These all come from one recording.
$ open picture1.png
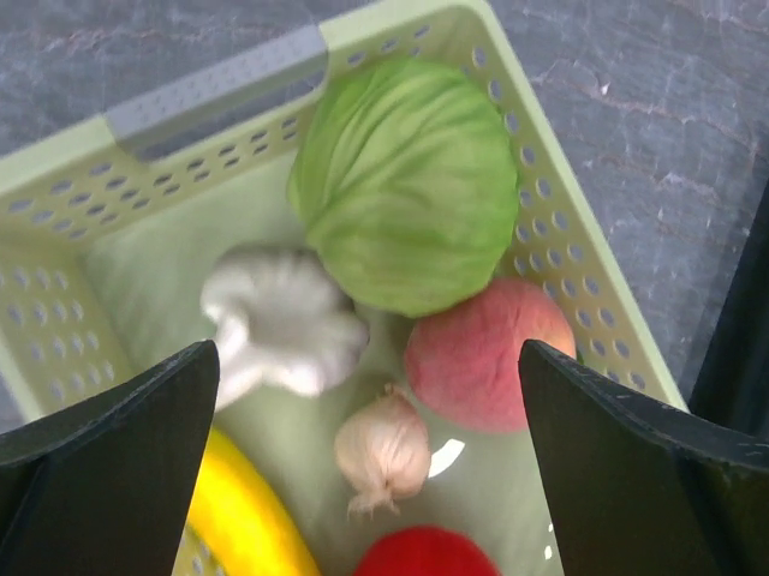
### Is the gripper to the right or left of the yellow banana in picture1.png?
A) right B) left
A

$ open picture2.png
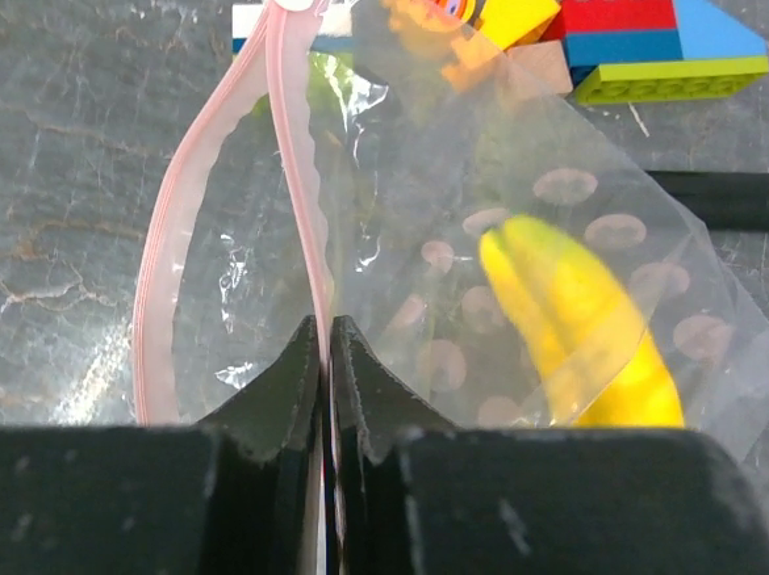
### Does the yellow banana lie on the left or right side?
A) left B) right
B

